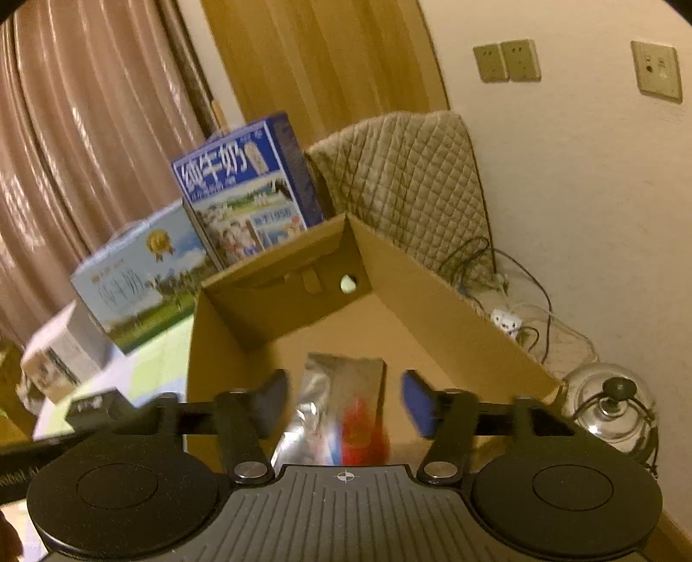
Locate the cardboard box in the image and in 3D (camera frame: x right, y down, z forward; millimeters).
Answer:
[433, 298], at (73, -1, 267)

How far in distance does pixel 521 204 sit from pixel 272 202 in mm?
581

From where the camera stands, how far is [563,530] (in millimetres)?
34

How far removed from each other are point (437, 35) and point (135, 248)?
838 millimetres

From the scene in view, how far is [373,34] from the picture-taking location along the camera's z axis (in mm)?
564

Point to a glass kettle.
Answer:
(610, 407)

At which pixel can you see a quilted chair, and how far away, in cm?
[402, 182], 70.2 cm

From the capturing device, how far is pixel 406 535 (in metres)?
0.041

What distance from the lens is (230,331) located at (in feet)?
1.375

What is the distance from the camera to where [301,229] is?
0.572 meters

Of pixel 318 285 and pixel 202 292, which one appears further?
pixel 318 285

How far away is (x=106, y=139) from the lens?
1034 mm

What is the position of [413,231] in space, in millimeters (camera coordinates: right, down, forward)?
(161, -165, 755)

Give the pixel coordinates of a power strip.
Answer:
(506,322)

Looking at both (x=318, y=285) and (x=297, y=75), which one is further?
(x=297, y=75)

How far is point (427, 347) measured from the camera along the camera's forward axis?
1.134 feet

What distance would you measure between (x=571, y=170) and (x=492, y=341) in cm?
55.0

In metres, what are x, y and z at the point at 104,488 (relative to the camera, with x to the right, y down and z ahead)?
(-0.046, 0.036, 0.040)

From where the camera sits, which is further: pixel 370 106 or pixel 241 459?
pixel 370 106

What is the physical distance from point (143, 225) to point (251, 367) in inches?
13.91

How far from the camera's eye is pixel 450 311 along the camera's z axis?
243mm
